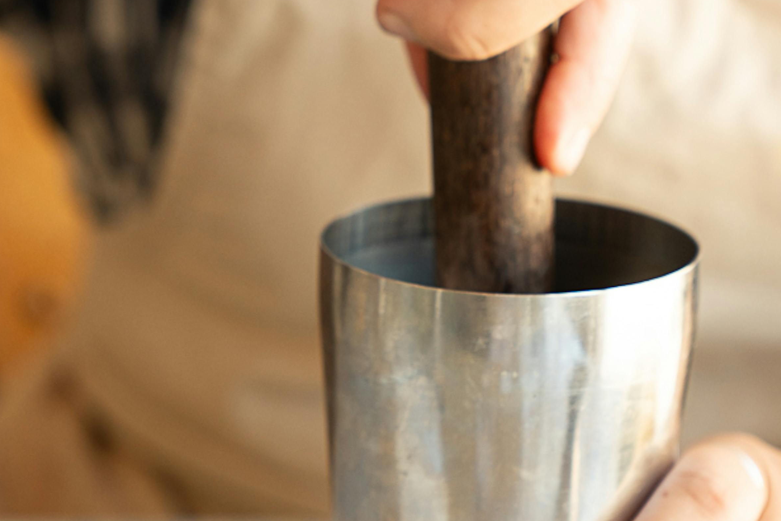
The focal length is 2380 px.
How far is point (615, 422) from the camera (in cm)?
55.2
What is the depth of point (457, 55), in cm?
56.7
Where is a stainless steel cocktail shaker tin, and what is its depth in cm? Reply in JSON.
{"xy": [483, 496], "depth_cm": 54.7}
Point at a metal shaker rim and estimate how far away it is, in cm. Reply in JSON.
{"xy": [577, 233], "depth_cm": 62.2}
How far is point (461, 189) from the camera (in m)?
0.577
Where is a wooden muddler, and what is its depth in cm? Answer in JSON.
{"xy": [492, 172], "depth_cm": 57.3}
